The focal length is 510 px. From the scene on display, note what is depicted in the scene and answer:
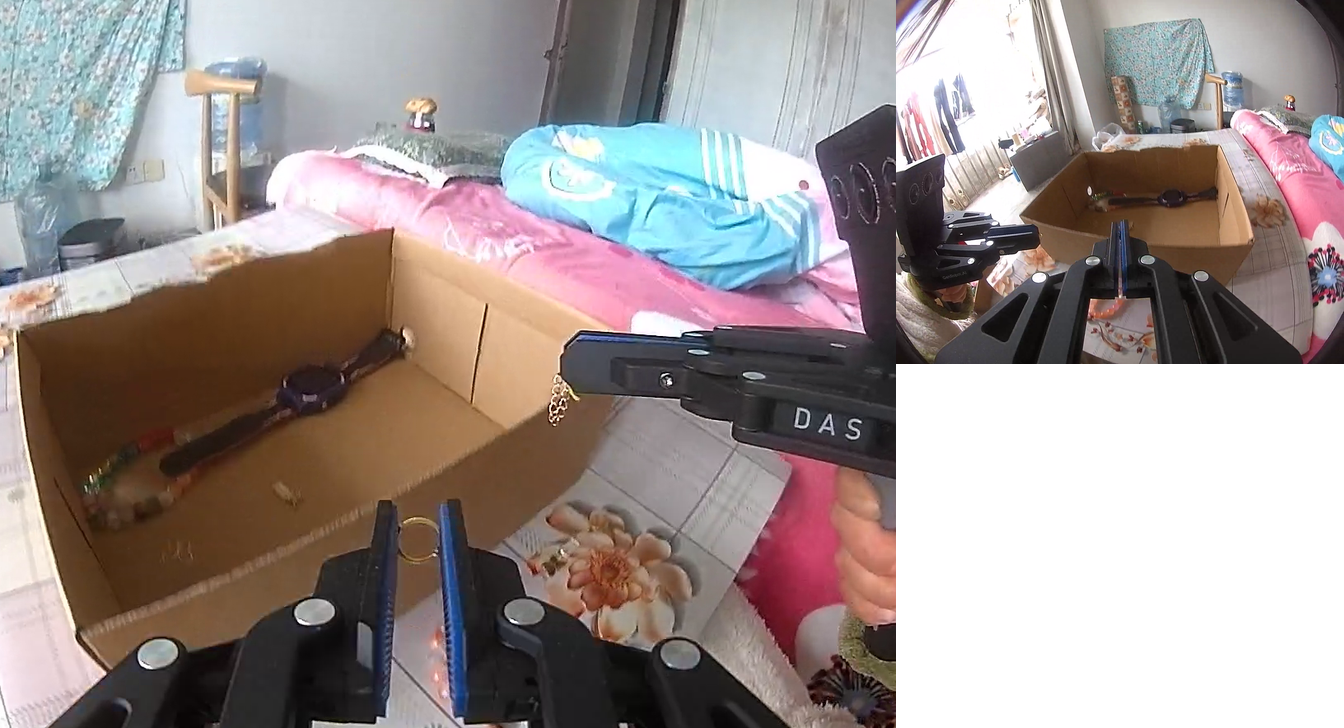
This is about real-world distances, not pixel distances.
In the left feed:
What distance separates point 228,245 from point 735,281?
77.1 cm

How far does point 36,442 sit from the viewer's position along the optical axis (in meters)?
0.166

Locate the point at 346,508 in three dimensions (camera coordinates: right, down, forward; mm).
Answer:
(-61, 88, 293)

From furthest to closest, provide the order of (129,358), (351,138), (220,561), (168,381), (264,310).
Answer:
(351,138), (264,310), (168,381), (129,358), (220,561)

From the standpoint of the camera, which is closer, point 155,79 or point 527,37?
point 155,79

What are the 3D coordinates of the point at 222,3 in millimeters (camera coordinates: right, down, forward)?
(-883, -1492, 1525)

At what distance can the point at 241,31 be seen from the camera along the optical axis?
5.390ft

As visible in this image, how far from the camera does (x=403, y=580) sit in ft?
0.734

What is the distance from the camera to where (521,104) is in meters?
2.771

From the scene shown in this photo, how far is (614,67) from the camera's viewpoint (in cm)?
305.1

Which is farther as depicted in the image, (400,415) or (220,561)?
(400,415)

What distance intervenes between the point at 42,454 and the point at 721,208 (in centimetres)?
89.7

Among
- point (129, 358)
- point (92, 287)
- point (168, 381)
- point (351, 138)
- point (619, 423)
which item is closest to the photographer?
point (129, 358)

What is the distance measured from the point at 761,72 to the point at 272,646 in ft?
9.794

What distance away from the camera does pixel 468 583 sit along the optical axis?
0.086 metres

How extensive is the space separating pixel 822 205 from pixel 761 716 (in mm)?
856

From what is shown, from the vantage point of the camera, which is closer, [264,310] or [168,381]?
[168,381]

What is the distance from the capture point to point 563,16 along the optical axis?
2.072 meters

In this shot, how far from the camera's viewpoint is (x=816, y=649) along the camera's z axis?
307mm

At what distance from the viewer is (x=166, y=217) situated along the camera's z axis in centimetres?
185.1

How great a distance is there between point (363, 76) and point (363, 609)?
8.205ft

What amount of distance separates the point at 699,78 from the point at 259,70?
2.233 m

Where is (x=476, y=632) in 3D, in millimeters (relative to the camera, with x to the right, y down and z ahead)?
(5, 44, 75)
